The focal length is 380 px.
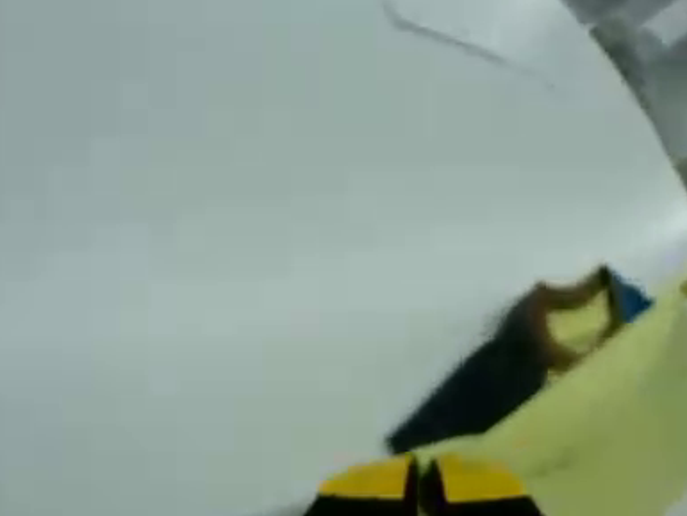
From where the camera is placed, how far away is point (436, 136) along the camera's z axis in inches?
9.95

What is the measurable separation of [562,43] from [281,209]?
2.207 ft

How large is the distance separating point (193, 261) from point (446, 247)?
13.7cm

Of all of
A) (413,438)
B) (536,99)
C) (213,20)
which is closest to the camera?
(413,438)

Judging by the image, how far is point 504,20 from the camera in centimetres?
44.2

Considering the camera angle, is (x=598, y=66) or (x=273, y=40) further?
(x=598, y=66)

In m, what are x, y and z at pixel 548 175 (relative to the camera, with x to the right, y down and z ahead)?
(0.177, -0.077, 0.297)

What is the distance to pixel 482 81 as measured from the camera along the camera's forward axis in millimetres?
321

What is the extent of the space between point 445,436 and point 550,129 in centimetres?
33.4

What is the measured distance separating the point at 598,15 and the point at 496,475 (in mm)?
2922

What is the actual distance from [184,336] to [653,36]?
4596 mm

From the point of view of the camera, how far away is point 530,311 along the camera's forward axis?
0.196 metres

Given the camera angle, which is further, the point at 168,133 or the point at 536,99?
the point at 536,99

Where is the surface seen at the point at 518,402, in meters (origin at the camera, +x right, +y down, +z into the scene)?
(0.090, 0.075, 0.173)

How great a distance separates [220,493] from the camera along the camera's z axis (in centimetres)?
12.1

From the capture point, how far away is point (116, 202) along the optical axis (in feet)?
0.502

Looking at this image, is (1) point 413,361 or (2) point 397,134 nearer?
(1) point 413,361

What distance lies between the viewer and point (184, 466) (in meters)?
0.121

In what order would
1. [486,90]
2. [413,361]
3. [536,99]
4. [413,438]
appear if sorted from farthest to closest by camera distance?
[536,99], [486,90], [413,361], [413,438]

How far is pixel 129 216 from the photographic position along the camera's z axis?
0.502 ft

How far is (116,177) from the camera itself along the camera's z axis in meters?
0.157

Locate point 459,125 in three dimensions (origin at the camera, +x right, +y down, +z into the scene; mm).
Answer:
(85, -103, 270)

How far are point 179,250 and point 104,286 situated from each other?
38 mm
